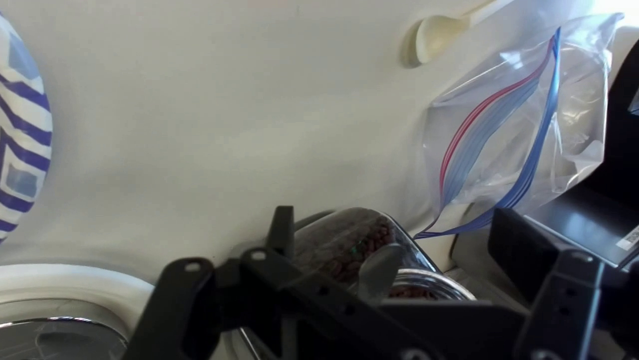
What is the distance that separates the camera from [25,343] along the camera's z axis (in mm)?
210

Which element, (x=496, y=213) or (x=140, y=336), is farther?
(x=496, y=213)

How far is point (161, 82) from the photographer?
0.658ft

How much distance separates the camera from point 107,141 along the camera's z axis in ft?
0.652

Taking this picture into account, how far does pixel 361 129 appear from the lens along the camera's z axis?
30.6 centimetres

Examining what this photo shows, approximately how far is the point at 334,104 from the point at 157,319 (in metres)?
0.217

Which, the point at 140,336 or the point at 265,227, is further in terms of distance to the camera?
the point at 265,227

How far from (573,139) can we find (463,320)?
0.340 m

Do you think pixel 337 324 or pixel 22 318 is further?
pixel 22 318

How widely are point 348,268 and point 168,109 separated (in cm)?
14.5

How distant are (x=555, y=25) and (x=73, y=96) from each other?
1.507ft

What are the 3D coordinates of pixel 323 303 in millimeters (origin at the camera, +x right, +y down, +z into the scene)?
(0, 29, 86)

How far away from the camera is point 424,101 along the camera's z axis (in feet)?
1.107

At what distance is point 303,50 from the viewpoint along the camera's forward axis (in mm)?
242

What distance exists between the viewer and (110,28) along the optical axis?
176mm

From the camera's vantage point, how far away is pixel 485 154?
12.21 inches

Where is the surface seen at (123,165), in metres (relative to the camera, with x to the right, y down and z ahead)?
(-0.113, -0.009, 0.209)

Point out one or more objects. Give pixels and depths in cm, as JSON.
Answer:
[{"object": "glossy white counter", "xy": [174, 124], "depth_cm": 21.5}]
